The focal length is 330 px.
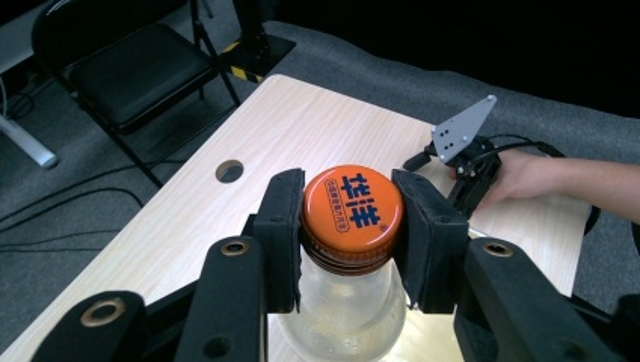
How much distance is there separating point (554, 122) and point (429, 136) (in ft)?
3.525

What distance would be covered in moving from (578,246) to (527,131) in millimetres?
1030

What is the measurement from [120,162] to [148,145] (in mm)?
138

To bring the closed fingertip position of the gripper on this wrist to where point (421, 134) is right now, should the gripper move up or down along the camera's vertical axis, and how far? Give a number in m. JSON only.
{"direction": "up", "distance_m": 0.085}

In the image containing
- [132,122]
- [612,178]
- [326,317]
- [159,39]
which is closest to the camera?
[326,317]

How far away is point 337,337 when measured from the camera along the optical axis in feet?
0.371

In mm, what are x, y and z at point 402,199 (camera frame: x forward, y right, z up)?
(92, 24, -6)

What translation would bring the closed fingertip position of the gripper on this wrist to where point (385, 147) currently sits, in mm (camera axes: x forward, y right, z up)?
(446, 104, 64)

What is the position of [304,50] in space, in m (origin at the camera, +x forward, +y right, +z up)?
(1.704, -0.075, 0.679)

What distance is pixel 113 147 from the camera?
1.488 meters

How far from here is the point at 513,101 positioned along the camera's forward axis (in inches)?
54.37

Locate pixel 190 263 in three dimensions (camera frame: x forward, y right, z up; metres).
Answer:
(0.474, -0.186, -0.121)

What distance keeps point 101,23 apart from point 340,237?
3.422 ft

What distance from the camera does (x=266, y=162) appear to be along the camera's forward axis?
0.565 metres

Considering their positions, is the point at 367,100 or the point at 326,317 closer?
the point at 326,317

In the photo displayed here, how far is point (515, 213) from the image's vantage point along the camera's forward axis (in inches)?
18.41

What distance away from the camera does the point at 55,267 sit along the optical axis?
1.184m

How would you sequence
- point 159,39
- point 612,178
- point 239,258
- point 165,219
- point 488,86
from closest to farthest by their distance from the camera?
point 239,258
point 612,178
point 165,219
point 159,39
point 488,86

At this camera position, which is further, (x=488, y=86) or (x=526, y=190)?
(x=488, y=86)

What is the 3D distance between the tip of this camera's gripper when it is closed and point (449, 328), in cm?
35.2

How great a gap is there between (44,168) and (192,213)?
54.55 inches

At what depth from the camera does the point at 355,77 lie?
154.3 cm

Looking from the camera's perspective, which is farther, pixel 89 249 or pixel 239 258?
pixel 89 249

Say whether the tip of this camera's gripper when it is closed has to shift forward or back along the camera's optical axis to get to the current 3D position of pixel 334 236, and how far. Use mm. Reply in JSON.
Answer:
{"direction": "back", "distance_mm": 28}

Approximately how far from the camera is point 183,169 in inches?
22.60

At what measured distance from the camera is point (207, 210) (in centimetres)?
52.2

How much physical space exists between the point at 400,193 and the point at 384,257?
0.019 m
